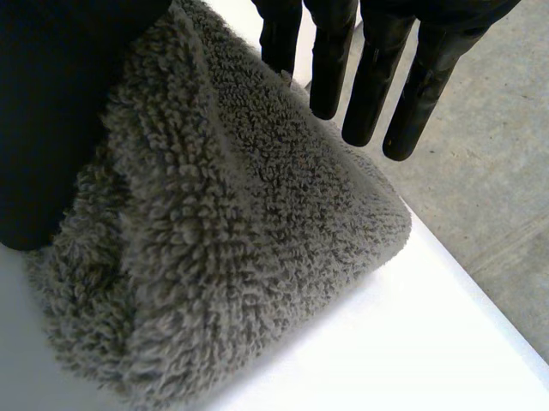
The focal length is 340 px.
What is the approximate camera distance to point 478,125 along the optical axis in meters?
0.60

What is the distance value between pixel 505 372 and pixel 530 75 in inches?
19.99

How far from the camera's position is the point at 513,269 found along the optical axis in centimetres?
53.1

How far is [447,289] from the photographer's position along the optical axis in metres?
0.36

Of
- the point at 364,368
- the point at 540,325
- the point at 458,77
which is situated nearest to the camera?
the point at 364,368

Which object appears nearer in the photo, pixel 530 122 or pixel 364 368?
pixel 364 368

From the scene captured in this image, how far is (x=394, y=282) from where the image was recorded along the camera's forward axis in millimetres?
258

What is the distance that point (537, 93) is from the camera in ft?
1.81

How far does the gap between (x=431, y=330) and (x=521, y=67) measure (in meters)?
0.56

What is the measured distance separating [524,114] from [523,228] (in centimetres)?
19.1

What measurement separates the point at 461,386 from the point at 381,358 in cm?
8.1

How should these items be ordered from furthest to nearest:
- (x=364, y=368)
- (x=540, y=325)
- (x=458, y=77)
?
(x=458, y=77), (x=540, y=325), (x=364, y=368)

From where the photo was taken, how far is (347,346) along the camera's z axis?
157 mm

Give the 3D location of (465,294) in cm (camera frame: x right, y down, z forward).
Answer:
(23.7, 11.3, 41.0)

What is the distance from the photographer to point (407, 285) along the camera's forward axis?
0.28 m

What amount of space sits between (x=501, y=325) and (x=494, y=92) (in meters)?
0.40

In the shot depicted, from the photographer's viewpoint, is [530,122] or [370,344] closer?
[370,344]

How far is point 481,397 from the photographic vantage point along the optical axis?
217mm

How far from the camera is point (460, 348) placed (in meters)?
0.26

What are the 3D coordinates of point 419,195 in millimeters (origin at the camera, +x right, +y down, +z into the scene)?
(283, -14, 647)

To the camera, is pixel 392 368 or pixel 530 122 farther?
pixel 530 122

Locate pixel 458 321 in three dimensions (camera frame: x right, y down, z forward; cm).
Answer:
(16.9, 10.7, 30.2)

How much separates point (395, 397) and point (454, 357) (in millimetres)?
110
